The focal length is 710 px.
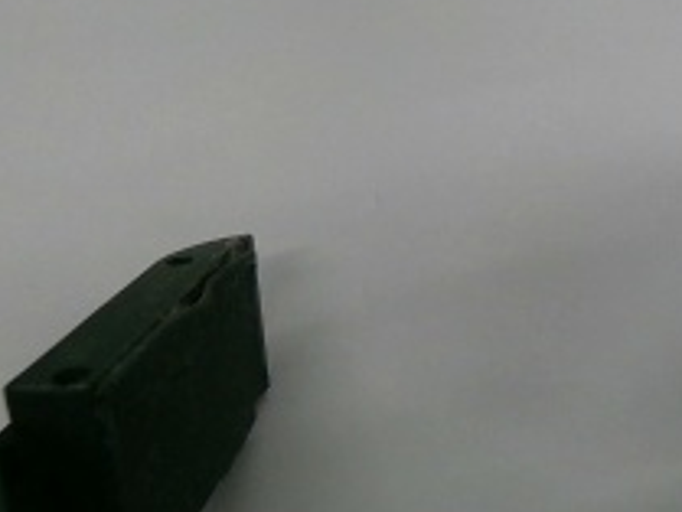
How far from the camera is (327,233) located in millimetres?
123

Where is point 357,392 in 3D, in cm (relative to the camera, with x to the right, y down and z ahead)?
(0.3, 2.1, 10.9)

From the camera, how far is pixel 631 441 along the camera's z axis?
9.7cm

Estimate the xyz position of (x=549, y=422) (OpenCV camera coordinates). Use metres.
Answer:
(0.031, 0.024, 0.101)

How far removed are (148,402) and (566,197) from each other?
7.6 cm

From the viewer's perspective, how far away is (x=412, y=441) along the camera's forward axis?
0.10 meters

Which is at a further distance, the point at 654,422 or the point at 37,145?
the point at 37,145

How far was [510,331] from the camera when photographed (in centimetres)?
10.8

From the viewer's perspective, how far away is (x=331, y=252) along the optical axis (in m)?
0.12

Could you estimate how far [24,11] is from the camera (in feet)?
0.53

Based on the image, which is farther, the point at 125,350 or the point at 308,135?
the point at 308,135

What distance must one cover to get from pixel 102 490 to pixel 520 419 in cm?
5.9

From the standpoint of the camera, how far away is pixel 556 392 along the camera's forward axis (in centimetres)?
10.3

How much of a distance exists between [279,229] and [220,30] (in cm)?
5.0

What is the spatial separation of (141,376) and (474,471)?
0.05m

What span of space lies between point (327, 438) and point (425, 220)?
0.04 meters

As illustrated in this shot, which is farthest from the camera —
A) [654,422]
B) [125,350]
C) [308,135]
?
[308,135]

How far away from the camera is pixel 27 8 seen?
16.2 cm

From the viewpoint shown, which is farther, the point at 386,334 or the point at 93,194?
the point at 93,194

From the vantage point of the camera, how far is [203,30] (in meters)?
0.15

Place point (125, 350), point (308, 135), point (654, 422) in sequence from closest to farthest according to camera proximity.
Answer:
point (125, 350), point (654, 422), point (308, 135)

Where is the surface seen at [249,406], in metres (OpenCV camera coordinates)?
(-0.011, 0.019, 0.096)

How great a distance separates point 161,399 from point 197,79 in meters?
0.09
